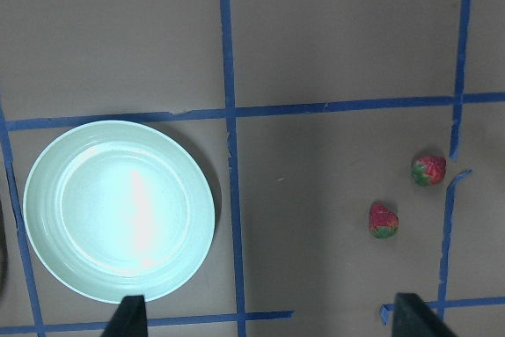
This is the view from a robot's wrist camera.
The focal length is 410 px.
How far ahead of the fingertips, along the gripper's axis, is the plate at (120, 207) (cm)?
28.3 centimeters ahead.
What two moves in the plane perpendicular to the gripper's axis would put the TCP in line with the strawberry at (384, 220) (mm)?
The gripper should go 135 millimeters right and 35 millimeters down.
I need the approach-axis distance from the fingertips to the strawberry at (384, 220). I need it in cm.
About 27.9 centimeters along the axis.
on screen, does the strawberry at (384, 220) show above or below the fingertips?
In the picture, the strawberry at (384, 220) is above the fingertips.
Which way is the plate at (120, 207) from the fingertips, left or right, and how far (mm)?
147 millimeters left.
